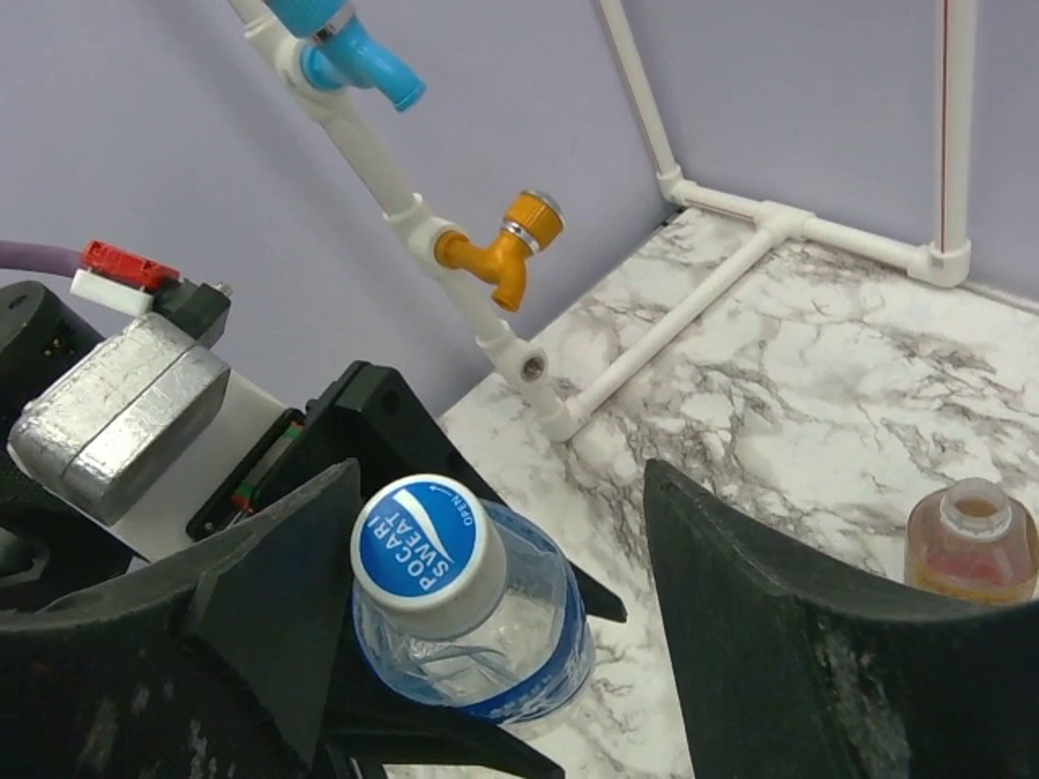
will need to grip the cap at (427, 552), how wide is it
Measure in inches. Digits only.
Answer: 1.4
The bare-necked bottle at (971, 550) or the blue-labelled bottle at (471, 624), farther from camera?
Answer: bare-necked bottle
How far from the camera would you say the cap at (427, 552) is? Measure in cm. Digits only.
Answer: 12.6
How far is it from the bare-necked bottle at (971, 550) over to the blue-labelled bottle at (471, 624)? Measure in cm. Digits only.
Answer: 31.9
